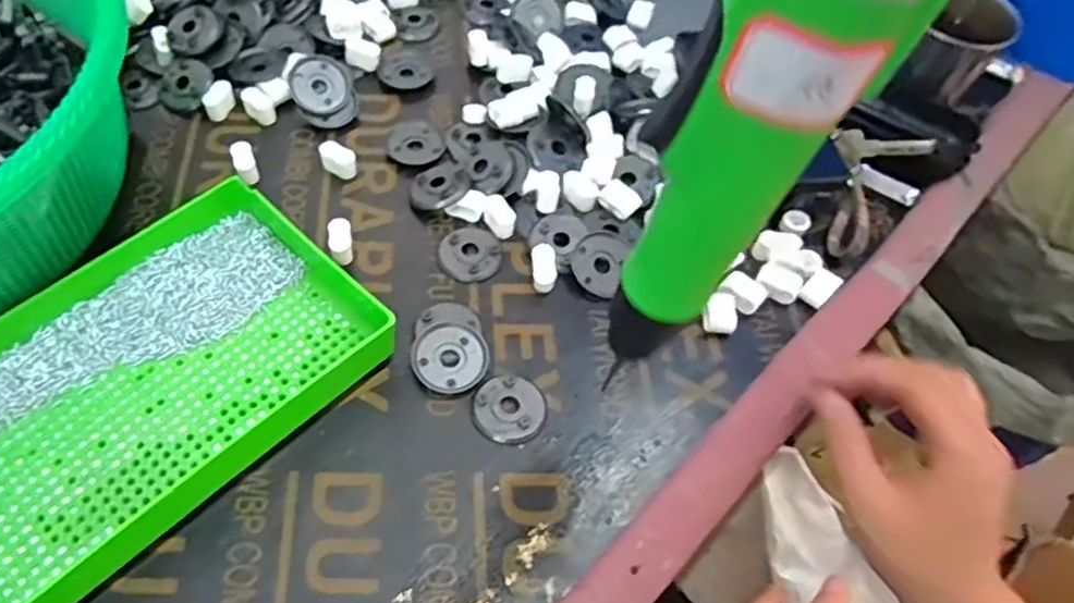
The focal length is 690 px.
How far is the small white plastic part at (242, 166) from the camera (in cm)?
46.2
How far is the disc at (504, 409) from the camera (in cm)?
38.5
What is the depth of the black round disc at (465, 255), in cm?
43.7
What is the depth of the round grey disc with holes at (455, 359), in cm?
39.7
